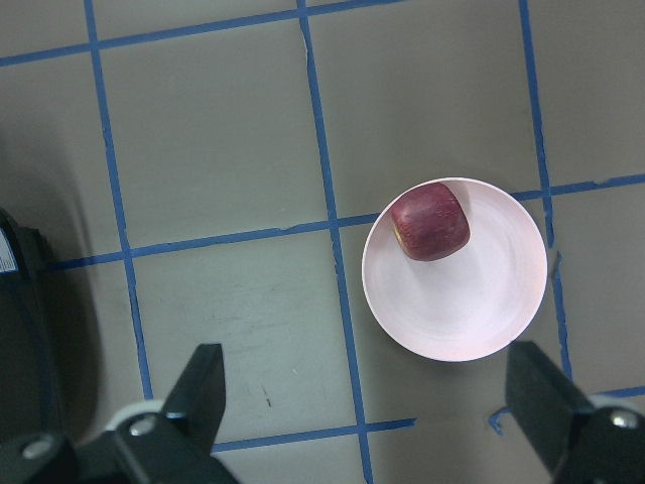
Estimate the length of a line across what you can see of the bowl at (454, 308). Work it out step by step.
True span ~ 19.6 cm
Opposite edges: (362, 269), (546, 269)
Span in pixels = 546 - 362 = 184 px
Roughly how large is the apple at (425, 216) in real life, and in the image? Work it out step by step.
True span ~ 7.3 cm
Opposite edges: (412, 189), (445, 256)
Span in pixels = sqrt((445 - 412)**2 + (256 - 189)**2) = 75 px
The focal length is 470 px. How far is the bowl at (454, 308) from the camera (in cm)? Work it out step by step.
Distance from the camera = focal length * true span / span in pixels = 470 * 19.6 / 184 = 50.1 cm
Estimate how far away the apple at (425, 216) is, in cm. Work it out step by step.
Distance from the camera = focal length * true span / span in pixels = 470 * 7.3 / 75 = 45.7 cm
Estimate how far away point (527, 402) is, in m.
0.130
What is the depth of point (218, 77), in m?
0.523
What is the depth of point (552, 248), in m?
0.525
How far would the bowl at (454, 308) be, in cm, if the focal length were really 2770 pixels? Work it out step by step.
Distance from the camera = focal length * true span / span in pixels = 2770 * 19.6 / 184 = 295.1 cm
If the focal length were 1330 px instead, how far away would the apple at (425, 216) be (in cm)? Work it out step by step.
Distance from the camera = focal length * true span / span in pixels = 1330 * 7.3 / 75 = 129.5 cm
